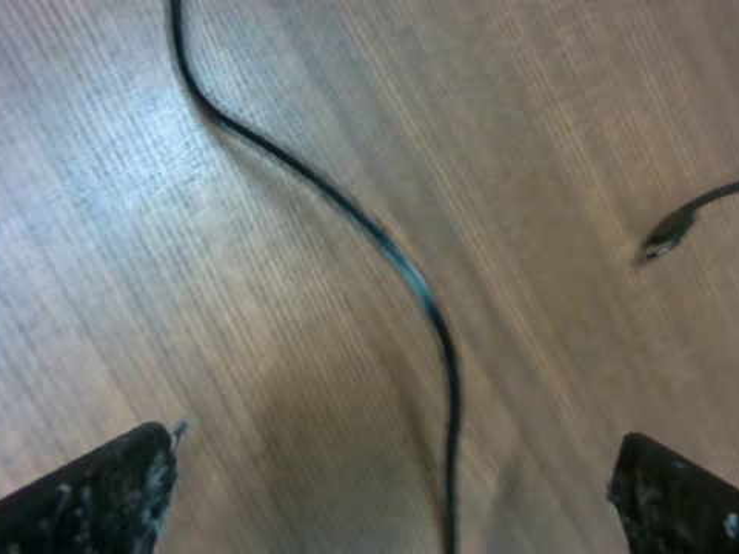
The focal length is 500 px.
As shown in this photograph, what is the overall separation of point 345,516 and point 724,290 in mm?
159

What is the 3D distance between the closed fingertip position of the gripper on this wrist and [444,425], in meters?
0.06

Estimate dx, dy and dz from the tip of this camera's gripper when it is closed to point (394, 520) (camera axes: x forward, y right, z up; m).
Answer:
(0.049, 0.002, -0.037)

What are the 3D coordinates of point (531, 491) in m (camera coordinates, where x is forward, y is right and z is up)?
(0.156, 0.052, -0.069)

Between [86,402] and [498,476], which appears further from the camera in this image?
[498,476]

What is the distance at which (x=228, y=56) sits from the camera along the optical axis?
0.451ft

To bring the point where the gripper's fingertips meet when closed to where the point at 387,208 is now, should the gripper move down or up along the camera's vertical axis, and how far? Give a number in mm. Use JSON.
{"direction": "up", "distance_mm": 54}

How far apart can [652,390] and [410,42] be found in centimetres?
14.3

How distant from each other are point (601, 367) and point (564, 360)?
0.01 meters

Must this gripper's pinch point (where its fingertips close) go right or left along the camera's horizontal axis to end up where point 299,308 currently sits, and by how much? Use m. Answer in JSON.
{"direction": "left", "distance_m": 0.024}

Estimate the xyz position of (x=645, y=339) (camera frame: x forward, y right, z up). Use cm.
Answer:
(16.9, 9.7, -2.2)

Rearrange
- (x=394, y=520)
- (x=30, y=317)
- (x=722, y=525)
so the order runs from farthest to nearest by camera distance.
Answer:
(x=394, y=520)
(x=30, y=317)
(x=722, y=525)

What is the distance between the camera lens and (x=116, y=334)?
0.421ft

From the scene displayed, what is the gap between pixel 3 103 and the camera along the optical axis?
0.12 meters

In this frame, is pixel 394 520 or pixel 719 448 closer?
pixel 394 520

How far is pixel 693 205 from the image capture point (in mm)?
177

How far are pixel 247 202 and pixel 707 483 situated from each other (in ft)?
0.39

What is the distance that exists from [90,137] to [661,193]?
0.593ft

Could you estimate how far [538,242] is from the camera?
0.524ft

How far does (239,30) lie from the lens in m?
0.14

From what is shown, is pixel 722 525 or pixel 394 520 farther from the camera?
pixel 394 520

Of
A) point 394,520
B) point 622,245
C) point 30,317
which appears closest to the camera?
point 30,317

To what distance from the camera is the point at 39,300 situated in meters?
0.12

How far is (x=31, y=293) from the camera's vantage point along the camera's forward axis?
0.12m

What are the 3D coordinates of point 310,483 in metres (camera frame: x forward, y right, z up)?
(0.139, -0.016, -0.057)

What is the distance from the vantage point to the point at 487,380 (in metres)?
0.15

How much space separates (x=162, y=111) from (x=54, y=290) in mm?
52
